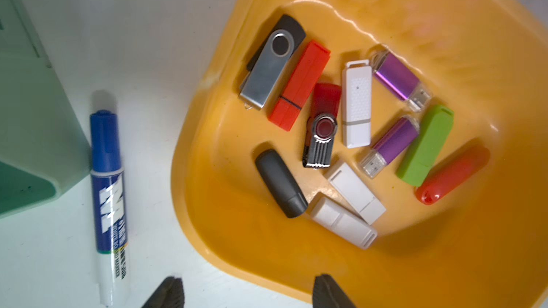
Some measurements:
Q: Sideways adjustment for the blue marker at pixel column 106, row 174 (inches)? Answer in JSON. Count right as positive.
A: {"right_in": -3.5}
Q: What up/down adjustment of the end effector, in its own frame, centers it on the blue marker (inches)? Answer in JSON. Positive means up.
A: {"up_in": 0.3}
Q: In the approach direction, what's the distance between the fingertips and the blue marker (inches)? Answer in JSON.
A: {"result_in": 2.5}
